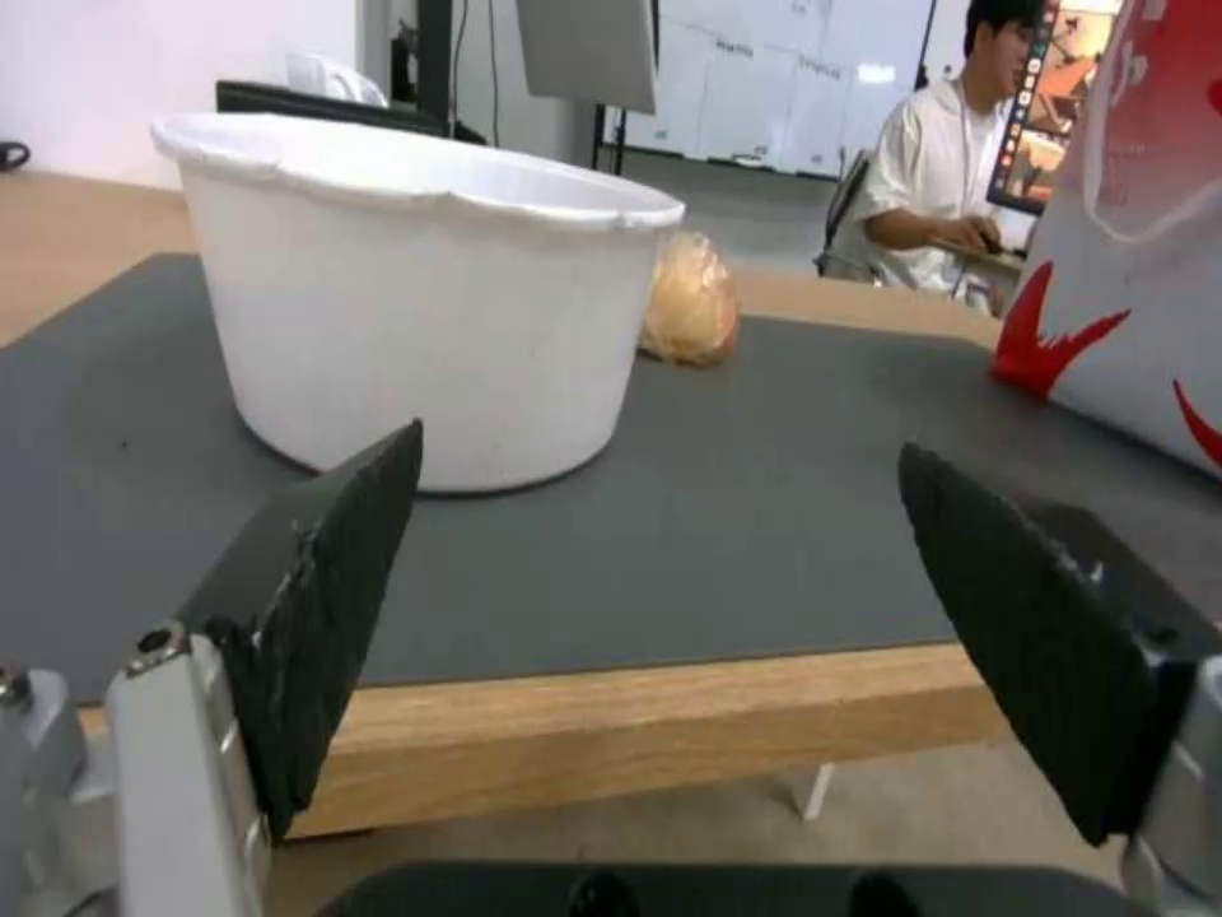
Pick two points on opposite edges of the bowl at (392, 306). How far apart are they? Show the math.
Real size: about 19.1 cm
Edge pixels: (204, 272), (635, 352)
Apparent size = sqrt((635 - 204)^2 + (352 - 272)^2) = 438 px
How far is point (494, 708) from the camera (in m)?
0.205
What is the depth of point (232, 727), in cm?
7.5
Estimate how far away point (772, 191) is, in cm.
323.7
